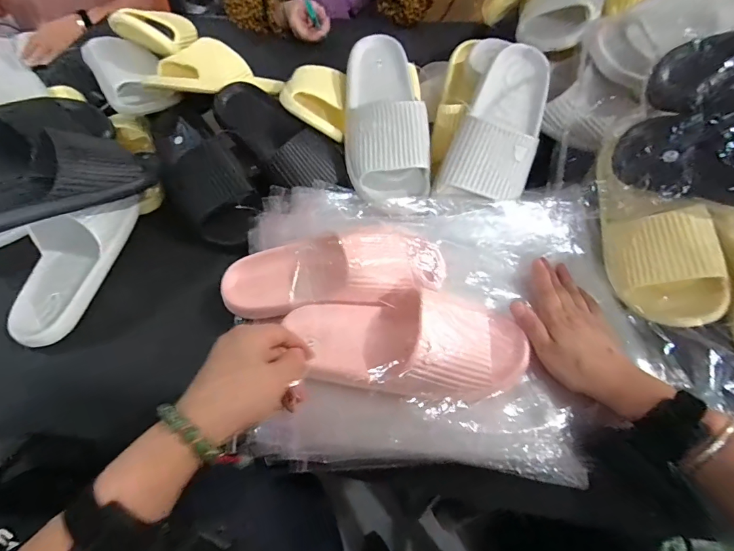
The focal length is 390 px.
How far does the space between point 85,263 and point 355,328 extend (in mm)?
358

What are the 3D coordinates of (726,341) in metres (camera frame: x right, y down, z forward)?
(0.369, 0.068, 0.418)

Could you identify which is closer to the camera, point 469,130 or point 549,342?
point 549,342

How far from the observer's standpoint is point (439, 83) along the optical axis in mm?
641

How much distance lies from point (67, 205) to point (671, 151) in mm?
692

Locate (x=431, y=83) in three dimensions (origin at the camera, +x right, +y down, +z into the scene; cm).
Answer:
(10.3, -31.0, 65.2)

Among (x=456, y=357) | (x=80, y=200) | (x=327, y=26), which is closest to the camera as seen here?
(x=456, y=357)

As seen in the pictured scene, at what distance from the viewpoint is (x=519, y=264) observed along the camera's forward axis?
0.481m

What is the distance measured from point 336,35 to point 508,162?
2.087ft

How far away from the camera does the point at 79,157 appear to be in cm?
46.4

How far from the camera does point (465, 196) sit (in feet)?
1.674

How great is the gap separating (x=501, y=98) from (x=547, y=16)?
160mm

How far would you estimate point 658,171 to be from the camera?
0.436 m

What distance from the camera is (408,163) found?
1.720 feet

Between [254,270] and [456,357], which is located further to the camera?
[254,270]

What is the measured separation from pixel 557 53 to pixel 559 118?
8.9 cm

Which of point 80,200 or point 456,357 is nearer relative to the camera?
point 456,357

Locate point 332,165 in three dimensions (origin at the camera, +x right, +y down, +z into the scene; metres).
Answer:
(-0.048, -0.150, 0.538)

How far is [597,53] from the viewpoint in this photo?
1.707 feet

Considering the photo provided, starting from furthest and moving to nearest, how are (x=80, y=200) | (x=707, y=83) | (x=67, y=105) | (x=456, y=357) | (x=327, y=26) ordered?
(x=327, y=26) > (x=67, y=105) > (x=80, y=200) > (x=707, y=83) > (x=456, y=357)

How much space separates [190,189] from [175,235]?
10.4 centimetres

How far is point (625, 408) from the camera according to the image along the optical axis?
36.5 centimetres

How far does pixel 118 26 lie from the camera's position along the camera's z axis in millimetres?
574
